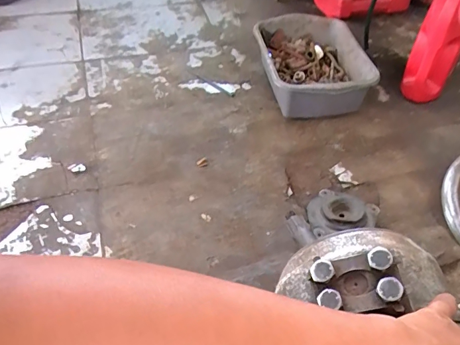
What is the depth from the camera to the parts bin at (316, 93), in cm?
99.9
